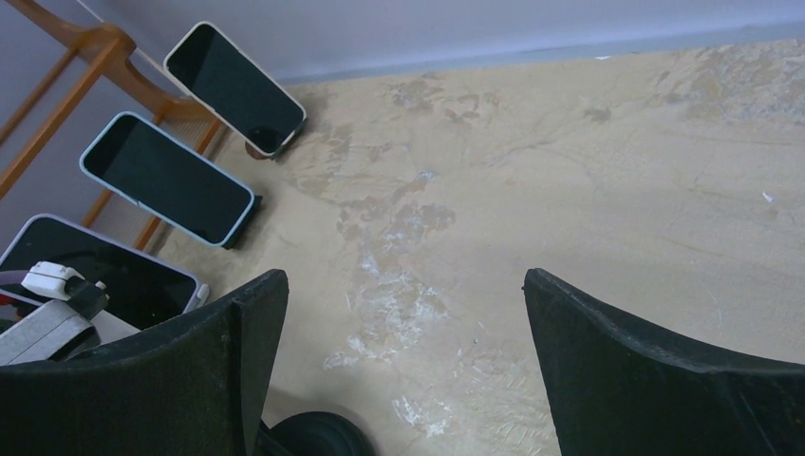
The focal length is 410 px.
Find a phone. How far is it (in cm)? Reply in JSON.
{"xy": [205, 64], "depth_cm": 45.1}
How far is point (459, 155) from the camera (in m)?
0.395
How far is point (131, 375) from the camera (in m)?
0.066
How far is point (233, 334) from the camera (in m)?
0.103
